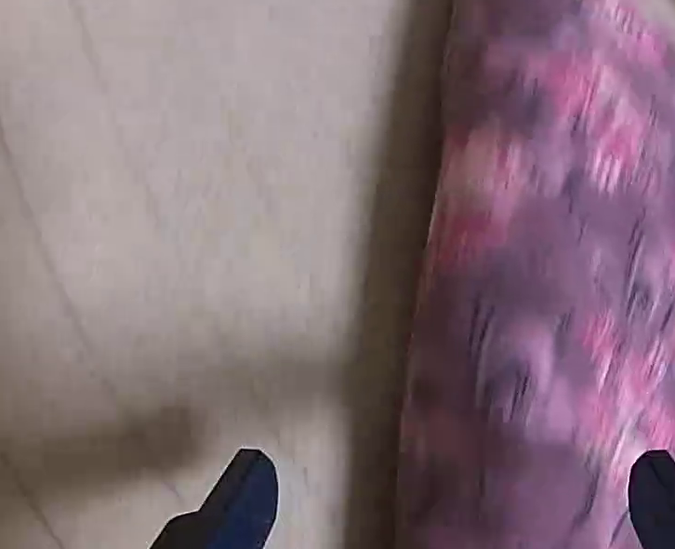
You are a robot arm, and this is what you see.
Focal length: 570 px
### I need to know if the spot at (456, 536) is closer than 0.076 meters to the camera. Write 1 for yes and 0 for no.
0

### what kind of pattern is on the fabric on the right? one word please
floral

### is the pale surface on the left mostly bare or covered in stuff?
it's mostly bare, with just some shadows and faint lines on it.

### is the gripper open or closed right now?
the gripper is open, with its two fingers spread well apart.

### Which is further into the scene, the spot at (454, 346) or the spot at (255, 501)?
The spot at (454, 346), by depth.

